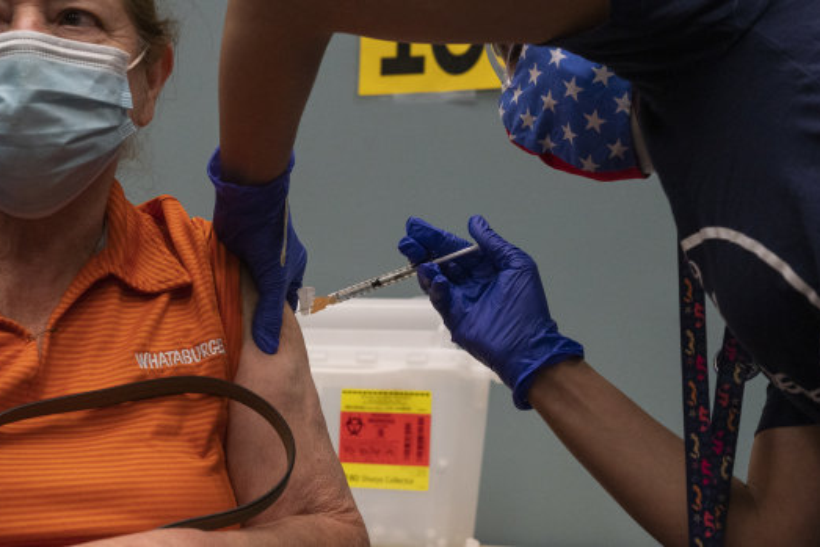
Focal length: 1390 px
The purple nitrile glove at (262,245) appears at a camera distance of 118.0 centimeters.
The photo places the biohazard label at a depth of 149.9 centimeters.
The camera sees the american flag face mask at (569,112) at a depth of 111.2 centimeters.
From the camera, the yellow sign at (422,68) is more distant than the whataburger embroidered text at (179,355) by 65.7 centimeters.
